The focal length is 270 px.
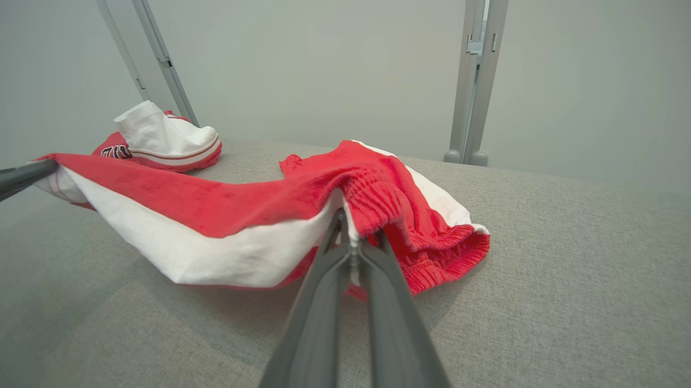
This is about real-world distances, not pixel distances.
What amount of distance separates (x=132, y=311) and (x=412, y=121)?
2.146 feet

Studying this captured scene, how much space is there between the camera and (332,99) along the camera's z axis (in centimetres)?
74.8

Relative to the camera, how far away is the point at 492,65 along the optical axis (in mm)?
555

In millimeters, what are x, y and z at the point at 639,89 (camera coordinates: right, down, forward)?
(554, -196, 469)

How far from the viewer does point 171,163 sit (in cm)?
39.2

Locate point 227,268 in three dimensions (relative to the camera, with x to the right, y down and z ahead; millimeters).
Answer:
(-61, 39, 139)

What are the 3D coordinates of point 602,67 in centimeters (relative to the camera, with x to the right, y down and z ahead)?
(48.4, -23.8, 47.8)

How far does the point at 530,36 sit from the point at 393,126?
1.118ft

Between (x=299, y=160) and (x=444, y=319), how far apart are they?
28.6cm

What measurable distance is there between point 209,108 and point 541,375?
1.11 meters

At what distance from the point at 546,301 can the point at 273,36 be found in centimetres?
80.4

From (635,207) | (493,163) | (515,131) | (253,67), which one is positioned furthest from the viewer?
(253,67)

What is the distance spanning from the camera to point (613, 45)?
0.45 metres

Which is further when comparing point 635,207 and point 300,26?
point 300,26

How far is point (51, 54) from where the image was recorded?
0.64 meters

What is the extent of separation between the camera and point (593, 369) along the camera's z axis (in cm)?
15.9

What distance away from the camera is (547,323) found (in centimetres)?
18.5

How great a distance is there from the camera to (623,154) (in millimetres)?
535

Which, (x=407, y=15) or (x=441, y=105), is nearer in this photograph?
(x=407, y=15)

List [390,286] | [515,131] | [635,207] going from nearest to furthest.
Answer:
[390,286] < [635,207] < [515,131]

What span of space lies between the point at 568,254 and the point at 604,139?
492 millimetres

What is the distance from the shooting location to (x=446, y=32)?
55.2 cm

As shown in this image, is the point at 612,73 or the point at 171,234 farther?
the point at 612,73
